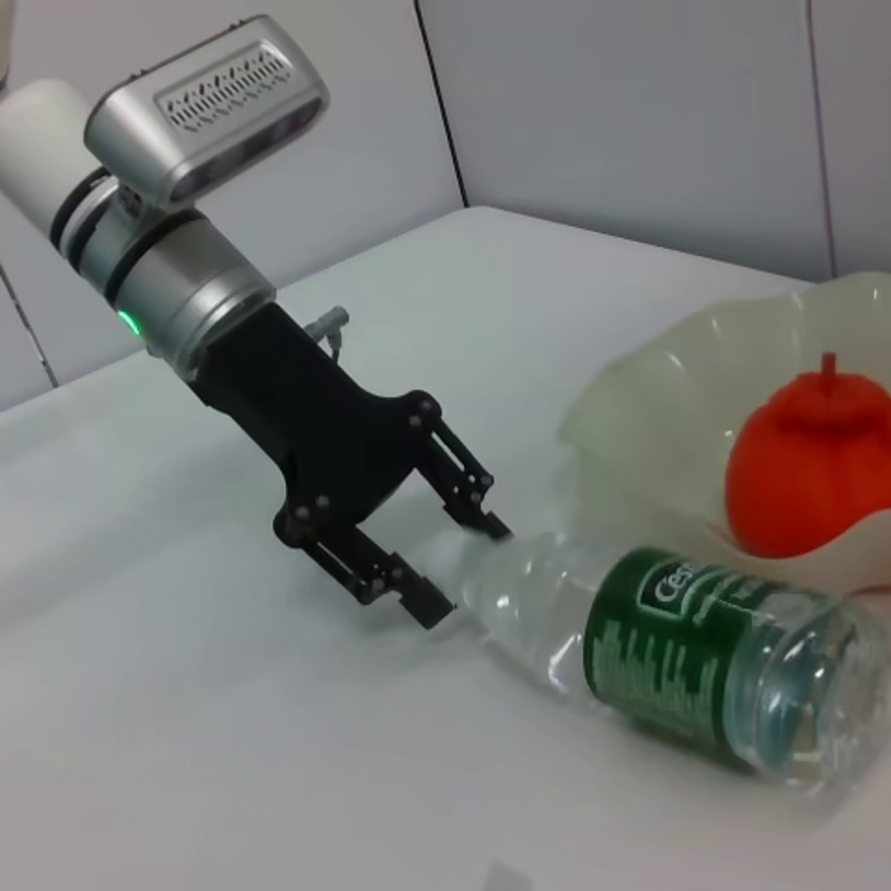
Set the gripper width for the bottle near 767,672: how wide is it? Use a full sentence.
The breadth of the bottle near 767,672 is about 5.9 centimeters.

